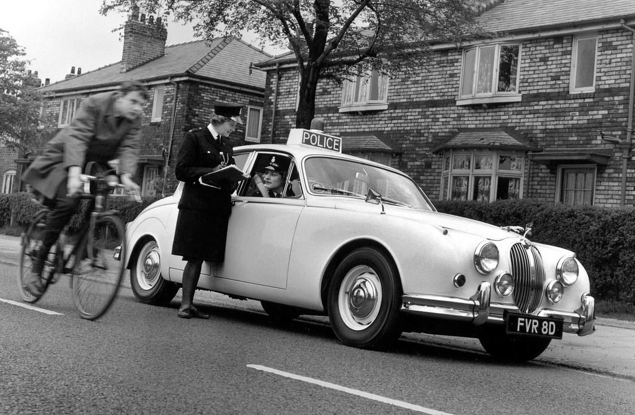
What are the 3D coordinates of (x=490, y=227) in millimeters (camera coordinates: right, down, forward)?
(1488, 171, 6641)

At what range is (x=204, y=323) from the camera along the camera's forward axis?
723 centimetres

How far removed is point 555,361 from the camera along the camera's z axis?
720cm

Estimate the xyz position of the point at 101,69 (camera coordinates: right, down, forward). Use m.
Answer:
(-11.87, -7.56, 42.34)

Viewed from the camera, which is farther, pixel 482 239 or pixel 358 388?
pixel 482 239

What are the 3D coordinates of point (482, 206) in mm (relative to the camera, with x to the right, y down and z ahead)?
(3385, -13, 15844)

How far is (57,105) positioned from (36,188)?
36.1m

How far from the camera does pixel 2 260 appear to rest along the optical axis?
44.8ft

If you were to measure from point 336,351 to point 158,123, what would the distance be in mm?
28689

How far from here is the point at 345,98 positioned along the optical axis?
84.2 feet

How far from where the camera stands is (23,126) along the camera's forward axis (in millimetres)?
35188

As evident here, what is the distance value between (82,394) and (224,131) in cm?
423

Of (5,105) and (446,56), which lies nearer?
(446,56)

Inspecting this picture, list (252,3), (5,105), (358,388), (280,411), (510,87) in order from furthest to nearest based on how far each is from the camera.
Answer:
(5,105) → (510,87) → (252,3) → (358,388) → (280,411)

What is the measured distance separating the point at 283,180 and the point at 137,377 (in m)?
3.45

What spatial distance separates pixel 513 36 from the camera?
21.2 metres

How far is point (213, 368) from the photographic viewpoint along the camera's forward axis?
16.1 ft

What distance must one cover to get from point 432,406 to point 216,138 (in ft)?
14.0

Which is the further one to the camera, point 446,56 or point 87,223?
point 446,56

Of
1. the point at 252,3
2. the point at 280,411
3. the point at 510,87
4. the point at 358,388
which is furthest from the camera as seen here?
the point at 510,87

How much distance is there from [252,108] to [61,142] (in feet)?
92.6

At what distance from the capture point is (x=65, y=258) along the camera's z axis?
6.49 m

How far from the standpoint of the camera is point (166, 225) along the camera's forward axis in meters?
8.36
